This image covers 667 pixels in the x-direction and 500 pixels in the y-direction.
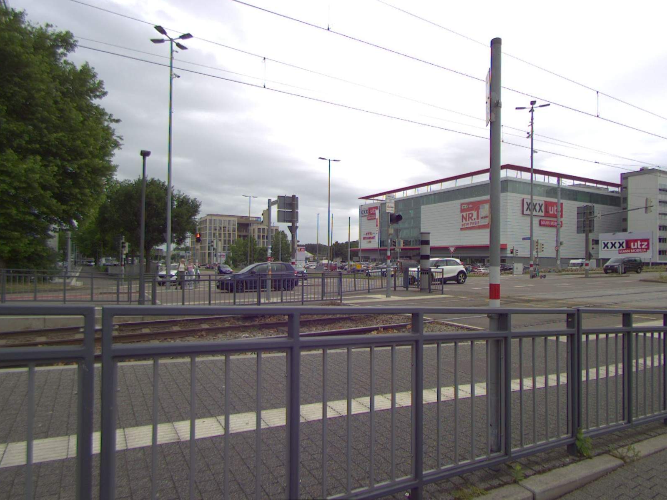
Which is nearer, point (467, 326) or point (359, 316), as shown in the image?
point (467, 326)

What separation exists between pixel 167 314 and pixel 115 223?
38.8m

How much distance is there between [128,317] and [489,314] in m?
8.77

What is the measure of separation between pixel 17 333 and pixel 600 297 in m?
16.7

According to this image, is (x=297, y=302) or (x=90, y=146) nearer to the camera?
(x=297, y=302)

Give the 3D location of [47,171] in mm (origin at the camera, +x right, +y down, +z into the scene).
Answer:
(-16848, -4452, 23839)

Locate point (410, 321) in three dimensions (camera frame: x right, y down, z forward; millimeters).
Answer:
(1719, 1533, 9235)

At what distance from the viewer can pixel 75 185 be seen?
26454 millimetres

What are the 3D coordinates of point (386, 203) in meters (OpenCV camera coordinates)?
(1.95, -1.63, 15.17)

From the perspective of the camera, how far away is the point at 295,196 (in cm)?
3043

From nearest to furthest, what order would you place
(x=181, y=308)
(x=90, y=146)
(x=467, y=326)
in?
(x=467, y=326), (x=181, y=308), (x=90, y=146)

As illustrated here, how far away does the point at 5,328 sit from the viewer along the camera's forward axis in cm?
794

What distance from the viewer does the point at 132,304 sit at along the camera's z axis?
11.7m

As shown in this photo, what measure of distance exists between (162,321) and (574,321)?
9218 millimetres

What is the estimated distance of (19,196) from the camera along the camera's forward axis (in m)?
24.3

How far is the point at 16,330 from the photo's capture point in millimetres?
8064

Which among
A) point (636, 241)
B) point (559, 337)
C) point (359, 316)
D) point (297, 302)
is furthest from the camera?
point (636, 241)

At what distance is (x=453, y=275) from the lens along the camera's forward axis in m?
26.3

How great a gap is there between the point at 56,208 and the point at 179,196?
2089 cm

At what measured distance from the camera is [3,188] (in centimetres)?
2555

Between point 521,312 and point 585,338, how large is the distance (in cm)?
347

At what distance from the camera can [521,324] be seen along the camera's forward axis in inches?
342

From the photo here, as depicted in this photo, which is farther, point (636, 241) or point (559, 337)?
point (636, 241)
